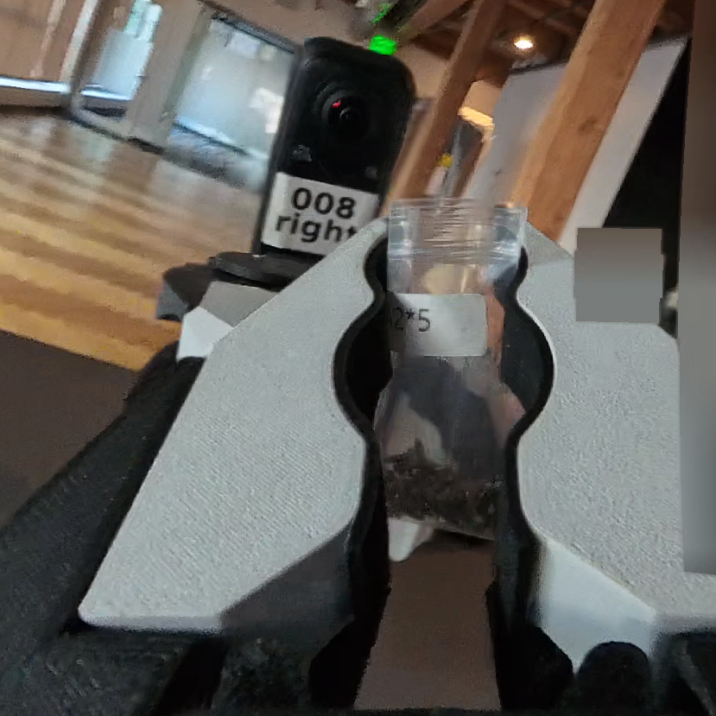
[request] I'm trying to figure out if the spot at (560,188) or the spot at (585,411) is closer to the camera. Which?
[reply] the spot at (585,411)
[request] How far does the camera sit from the spot at (162,582)? (Unit: millimetres) Spell it out.
[reply] seventy-three millimetres
[request] How far do you reckon the spot at (14,299) is from the spot at (356,459)? (Unit: millimetres) Spell it out.
[reply] three thousand eight hundred sixty-four millimetres
